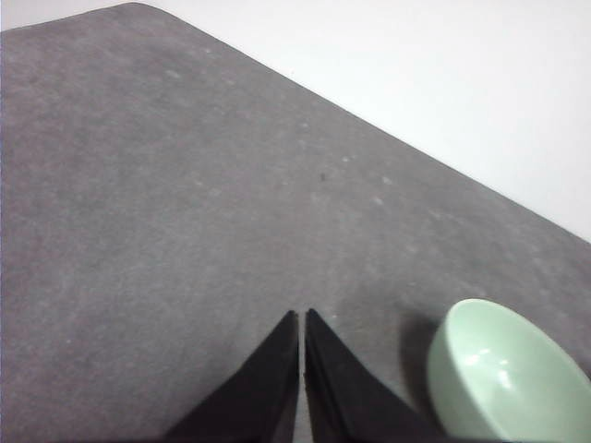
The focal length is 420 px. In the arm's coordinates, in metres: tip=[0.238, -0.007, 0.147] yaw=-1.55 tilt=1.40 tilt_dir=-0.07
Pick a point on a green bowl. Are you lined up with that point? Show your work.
Green bowl: pixel (503, 383)
Going straight down, the gripper lands: below the picture
Error right in the picture ≈ 0.225 m
Error up in the picture ≈ 0.123 m
Picture right, in the arm's axes = (cos(yaw), sin(yaw)) = (cos(-1.55), sin(-1.55)) = (0.021, -1.000)
Picture up, in the arm's axes = (-sin(yaw), cos(yaw)) = (1.000, 0.021)
Move = error right * picture right + error up * picture up = 0.225 * (0.021, -1.000) + 0.123 * (1.000, 0.021) = (0.128, -0.222) m
Goal = tip + move = (0.238, -0.007) + (0.128, -0.222) = (0.366, -0.229) m
Distance to move = sqrt(0.128^2 + (-0.222)^2) = 0.256 m
Lined up (within 0.02 m)? 0.256 >= 0.02, so no
